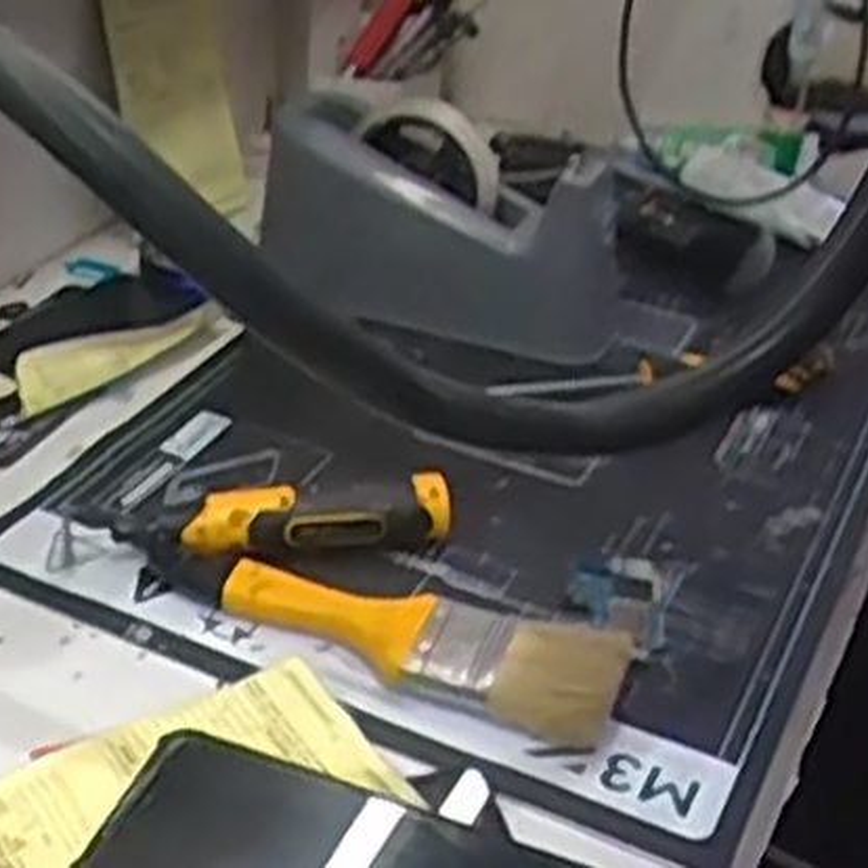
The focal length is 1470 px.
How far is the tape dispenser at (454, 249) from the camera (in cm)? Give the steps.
Edges: (264, 192), (618, 275)
Real size parallel to the image plane ≈ 21.1 cm
Apparent size = √((618 - 264)² + (275 - 192)²) = 364 px
Distance from the camera = focal length × real size / apparent size = 1470 × 21.1 / 364 = 85.2 cm
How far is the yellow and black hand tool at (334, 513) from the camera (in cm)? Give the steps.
Edges: (177, 534), (453, 508)
Real size parallel to the image plane ≈ 12.1 cm
Apparent size = √((453 - 177)² + (534 - 508)²) = 277 px
Distance from the camera = focal length × real size / apparent size = 1470 × 12.1 / 277 = 64.2 cm
